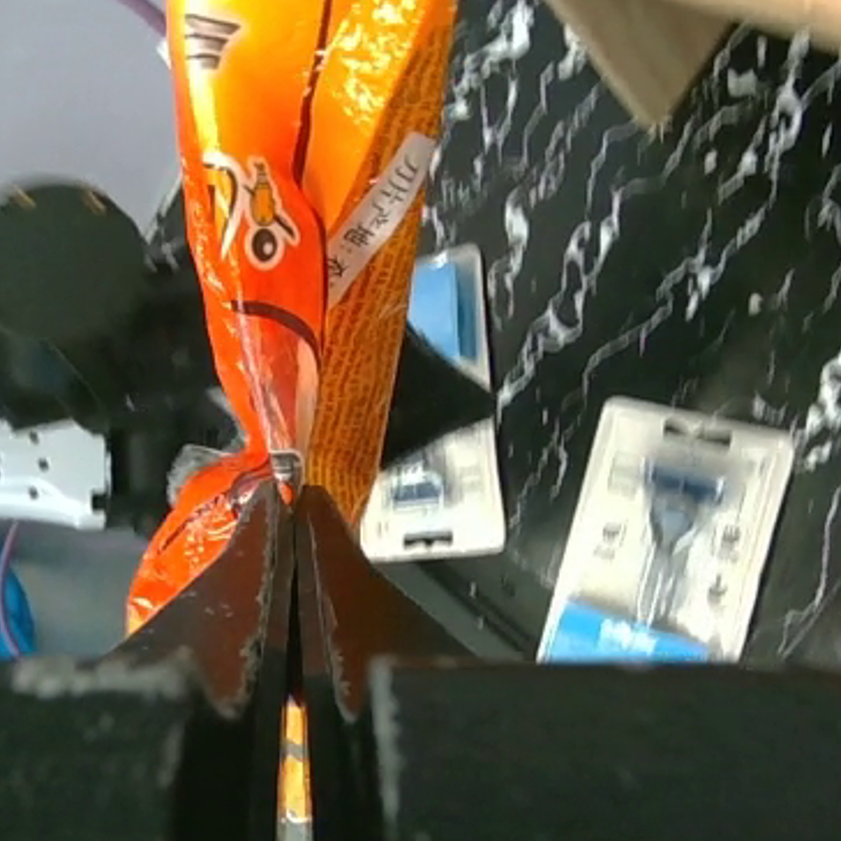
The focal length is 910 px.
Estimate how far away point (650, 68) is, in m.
0.500
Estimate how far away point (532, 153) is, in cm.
59.2
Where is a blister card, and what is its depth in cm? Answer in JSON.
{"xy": [682, 488], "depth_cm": 48.7}
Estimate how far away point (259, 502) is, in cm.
12.7
